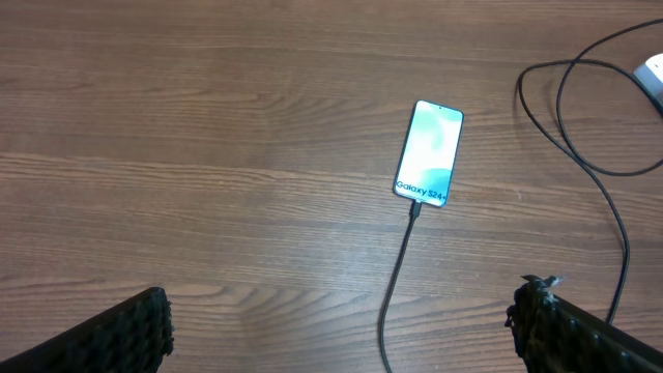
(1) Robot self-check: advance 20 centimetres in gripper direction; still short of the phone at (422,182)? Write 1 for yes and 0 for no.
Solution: 1
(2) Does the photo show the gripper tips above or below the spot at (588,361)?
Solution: above
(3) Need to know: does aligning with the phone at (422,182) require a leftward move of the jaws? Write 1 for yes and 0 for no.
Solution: 0
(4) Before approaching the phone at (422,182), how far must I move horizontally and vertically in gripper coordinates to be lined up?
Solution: right by 12.6 centimetres and down by 13.1 centimetres
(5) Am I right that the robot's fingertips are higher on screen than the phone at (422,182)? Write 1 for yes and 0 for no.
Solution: 0
